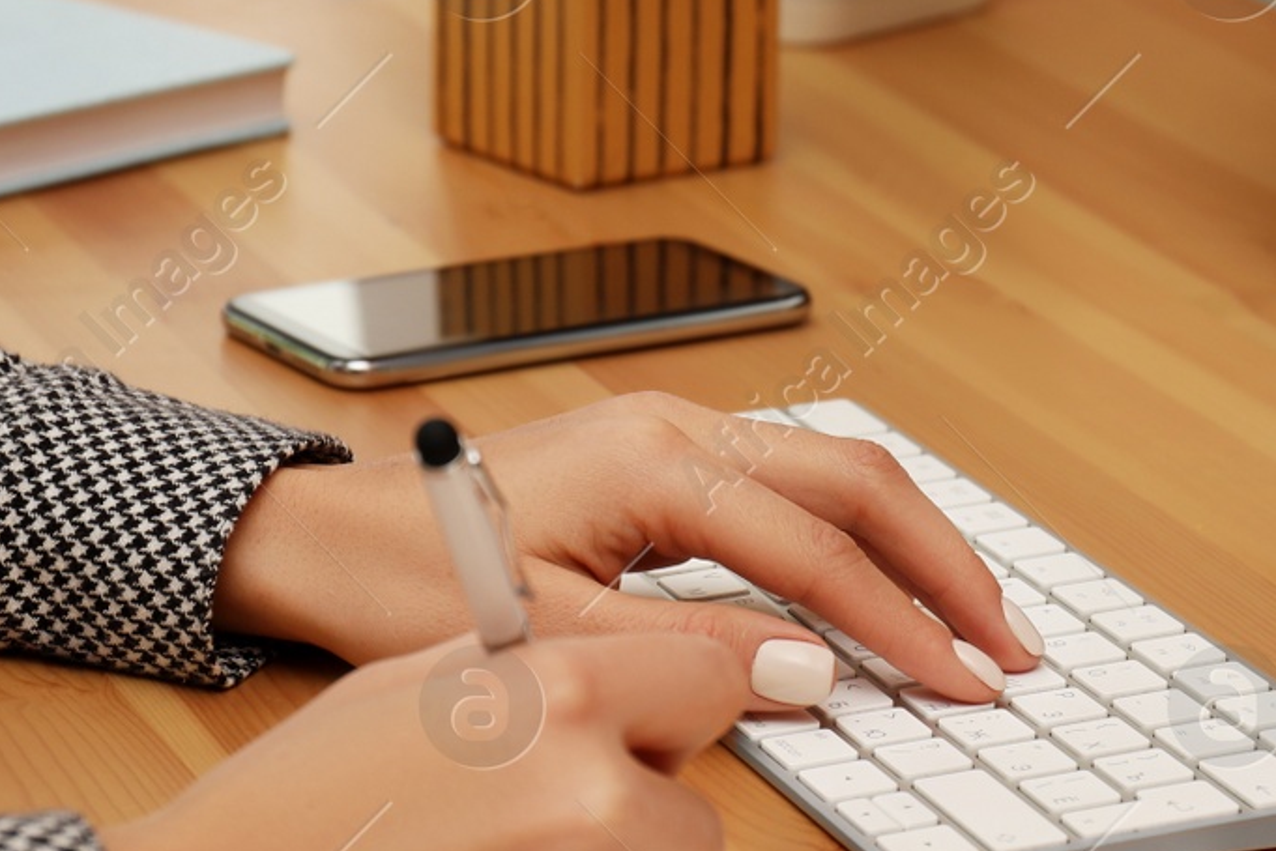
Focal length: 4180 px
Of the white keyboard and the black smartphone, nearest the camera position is the white keyboard.
